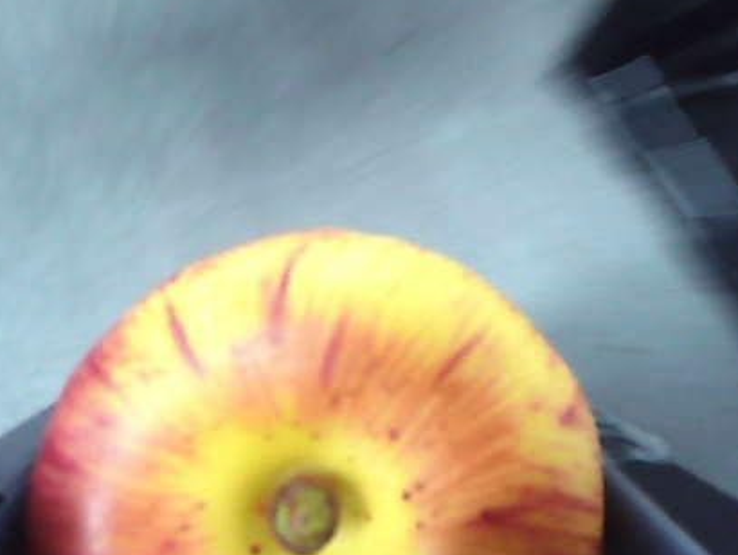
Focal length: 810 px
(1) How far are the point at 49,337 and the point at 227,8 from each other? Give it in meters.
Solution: 0.143 m
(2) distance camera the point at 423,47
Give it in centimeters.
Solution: 31.6 cm
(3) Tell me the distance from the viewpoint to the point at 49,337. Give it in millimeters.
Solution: 282 mm
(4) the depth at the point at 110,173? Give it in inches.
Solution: 11.6 in
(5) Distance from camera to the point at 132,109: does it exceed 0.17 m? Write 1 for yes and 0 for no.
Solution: 1
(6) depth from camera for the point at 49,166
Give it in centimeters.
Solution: 29.4 cm
